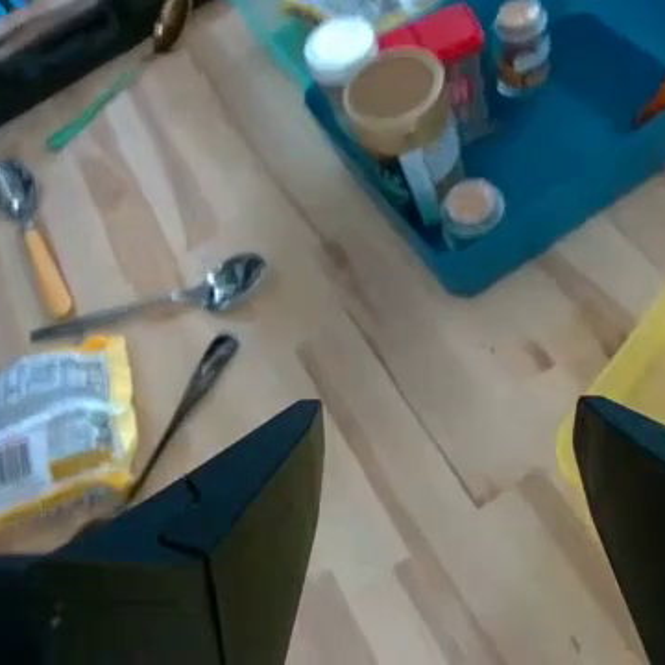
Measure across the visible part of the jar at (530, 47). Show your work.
True span ~ 3.5 cm
Edges: (499, 49), (548, 46)
Apparent span = sqrt((548 - 499)**2 + (49 - 46)**2) = 49 px
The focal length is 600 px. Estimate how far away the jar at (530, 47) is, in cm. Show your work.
Distance from the camera = focal length * true span / apparent span = 600 * 3.5 / 49 = 42.9 cm
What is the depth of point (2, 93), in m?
0.574
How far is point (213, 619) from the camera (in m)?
0.062
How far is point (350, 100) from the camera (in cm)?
34.1
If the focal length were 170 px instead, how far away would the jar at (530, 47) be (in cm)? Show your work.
Distance from the camera = focal length * true span / apparent span = 170 * 3.5 / 49 = 12.1 cm
